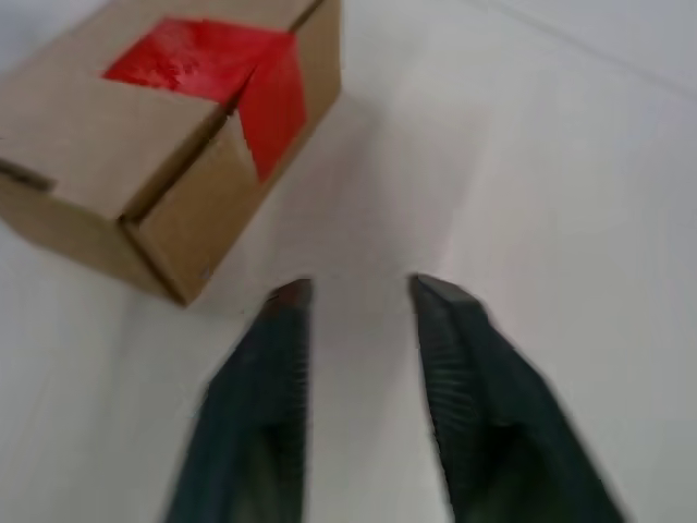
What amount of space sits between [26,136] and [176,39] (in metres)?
0.070

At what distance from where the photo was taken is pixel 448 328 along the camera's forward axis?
0.072 metres

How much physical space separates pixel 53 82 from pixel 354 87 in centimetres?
14.4

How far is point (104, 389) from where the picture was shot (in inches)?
6.02

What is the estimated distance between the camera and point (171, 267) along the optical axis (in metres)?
0.153

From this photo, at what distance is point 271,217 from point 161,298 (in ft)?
0.192

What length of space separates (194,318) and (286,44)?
0.117 meters

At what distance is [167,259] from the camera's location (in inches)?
5.86

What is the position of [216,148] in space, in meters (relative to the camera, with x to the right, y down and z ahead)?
(-0.045, -0.039, 0.154)

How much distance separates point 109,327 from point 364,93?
6.82 inches

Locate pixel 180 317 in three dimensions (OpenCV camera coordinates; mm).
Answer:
(-64, 24, 170)

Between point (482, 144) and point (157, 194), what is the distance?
0.153 metres

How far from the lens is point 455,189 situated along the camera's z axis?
0.199 meters

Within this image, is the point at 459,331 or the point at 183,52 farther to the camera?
the point at 183,52

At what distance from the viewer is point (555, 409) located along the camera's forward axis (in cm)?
6.0

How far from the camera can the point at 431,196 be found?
7.75 inches

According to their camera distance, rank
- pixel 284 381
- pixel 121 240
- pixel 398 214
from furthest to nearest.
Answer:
pixel 398 214, pixel 121 240, pixel 284 381

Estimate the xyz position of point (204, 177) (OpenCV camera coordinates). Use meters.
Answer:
(-0.049, -0.029, 0.153)

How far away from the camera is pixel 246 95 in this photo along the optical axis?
6.31 inches

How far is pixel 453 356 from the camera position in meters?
0.068

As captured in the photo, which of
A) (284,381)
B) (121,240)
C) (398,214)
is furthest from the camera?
(398,214)

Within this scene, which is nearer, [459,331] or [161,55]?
[459,331]

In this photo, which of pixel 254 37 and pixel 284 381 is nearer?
pixel 284 381
